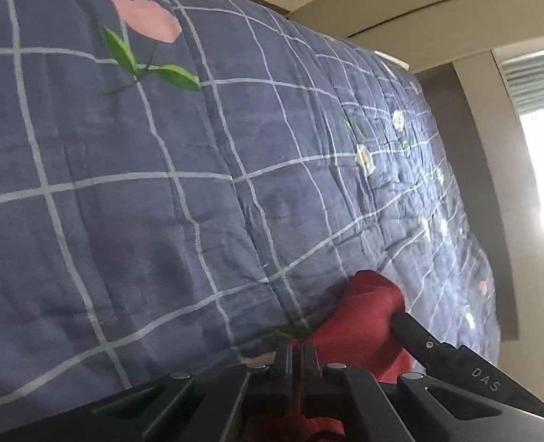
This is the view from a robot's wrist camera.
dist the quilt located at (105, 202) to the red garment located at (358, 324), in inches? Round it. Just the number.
6
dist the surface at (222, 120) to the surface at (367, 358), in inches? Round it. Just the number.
7
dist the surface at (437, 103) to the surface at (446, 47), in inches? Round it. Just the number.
17
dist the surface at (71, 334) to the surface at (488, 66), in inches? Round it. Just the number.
62
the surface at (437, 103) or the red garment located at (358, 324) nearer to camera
red garment located at (358, 324)
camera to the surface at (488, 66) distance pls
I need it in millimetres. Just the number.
1145
